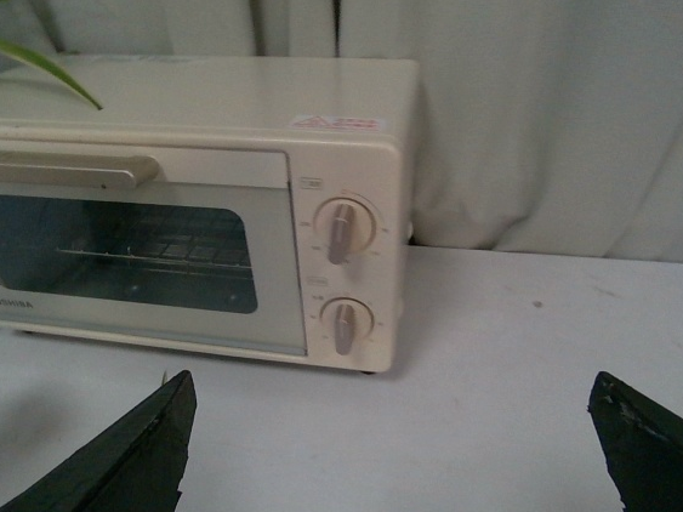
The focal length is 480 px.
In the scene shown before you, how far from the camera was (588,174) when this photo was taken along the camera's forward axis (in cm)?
44.0

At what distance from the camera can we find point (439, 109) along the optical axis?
1.435 feet

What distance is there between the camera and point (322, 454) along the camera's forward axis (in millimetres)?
330

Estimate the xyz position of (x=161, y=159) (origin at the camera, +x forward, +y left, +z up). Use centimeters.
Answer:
(28.7, 10.6, 5.7)

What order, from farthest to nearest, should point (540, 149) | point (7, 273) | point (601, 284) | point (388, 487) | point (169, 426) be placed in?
point (601, 284)
point (540, 149)
point (7, 273)
point (388, 487)
point (169, 426)

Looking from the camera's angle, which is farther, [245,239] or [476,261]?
[476,261]

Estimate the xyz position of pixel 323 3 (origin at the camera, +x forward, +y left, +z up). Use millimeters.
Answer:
(410, 15, 211)

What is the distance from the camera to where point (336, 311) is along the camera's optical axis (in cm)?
32.5

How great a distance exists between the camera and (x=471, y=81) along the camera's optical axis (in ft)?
1.375

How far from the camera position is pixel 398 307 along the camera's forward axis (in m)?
0.339

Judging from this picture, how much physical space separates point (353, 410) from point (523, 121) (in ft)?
0.943

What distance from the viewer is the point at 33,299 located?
39.3 cm

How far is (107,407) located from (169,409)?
0.336 metres

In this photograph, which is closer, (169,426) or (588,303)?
(169,426)

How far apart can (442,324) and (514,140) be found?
180 millimetres

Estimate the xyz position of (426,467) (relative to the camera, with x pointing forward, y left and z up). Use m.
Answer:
(0.319, -0.057, -0.143)

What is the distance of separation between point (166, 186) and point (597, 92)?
344 mm

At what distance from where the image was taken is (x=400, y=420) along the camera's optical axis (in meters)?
0.353

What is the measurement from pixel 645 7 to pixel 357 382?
35.5cm

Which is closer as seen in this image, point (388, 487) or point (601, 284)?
point (388, 487)

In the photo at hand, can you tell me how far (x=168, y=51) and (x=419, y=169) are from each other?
26.2 cm

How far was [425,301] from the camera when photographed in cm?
46.9

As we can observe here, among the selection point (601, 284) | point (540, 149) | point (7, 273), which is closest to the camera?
point (7, 273)
